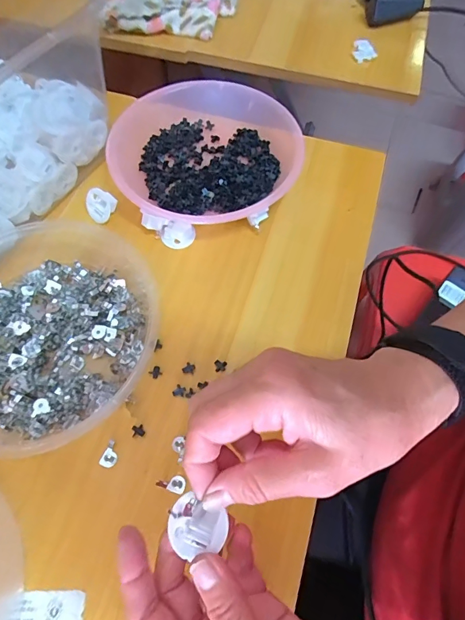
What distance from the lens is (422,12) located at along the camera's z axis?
0.552 m

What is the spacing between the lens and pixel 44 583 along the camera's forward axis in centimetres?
26.3

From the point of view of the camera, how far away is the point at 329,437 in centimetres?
18.5

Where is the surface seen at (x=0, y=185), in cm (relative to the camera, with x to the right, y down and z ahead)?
(-21.9, -11.8, 38.0)

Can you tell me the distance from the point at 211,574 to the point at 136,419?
0.141m

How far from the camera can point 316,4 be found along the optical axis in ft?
1.949

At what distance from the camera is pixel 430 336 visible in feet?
0.742

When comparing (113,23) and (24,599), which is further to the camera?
(113,23)

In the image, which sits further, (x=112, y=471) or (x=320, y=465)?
(x=112, y=471)

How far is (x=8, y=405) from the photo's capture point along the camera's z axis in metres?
0.307

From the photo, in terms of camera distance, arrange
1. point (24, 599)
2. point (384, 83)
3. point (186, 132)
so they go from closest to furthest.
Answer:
point (24, 599), point (186, 132), point (384, 83)

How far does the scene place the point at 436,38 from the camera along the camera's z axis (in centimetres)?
108.6

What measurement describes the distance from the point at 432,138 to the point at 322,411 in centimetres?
122.9

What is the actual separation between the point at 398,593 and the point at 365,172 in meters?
0.395

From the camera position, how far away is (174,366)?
13.09 inches

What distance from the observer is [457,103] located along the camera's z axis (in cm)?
124.1

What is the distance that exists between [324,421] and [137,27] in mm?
555

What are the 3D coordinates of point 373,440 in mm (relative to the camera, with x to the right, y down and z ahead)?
(66, 61, 189)

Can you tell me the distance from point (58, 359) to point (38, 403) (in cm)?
3.8

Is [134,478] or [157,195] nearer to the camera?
[134,478]

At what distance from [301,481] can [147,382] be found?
17.2 centimetres

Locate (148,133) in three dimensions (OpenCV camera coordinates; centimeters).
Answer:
(-9.2, -19.2, 43.7)

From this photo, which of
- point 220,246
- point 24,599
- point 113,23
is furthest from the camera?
point 113,23
